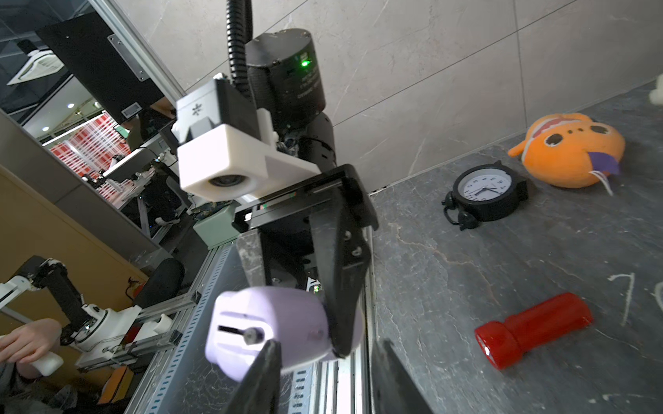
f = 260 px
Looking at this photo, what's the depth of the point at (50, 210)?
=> 69.9 inches
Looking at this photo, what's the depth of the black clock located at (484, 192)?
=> 19.0 inches
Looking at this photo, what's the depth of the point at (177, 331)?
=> 27.7 inches
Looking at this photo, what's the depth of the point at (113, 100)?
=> 25.7 inches
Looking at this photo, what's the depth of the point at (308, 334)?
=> 4.9 inches
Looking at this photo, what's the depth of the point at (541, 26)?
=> 20.9 inches
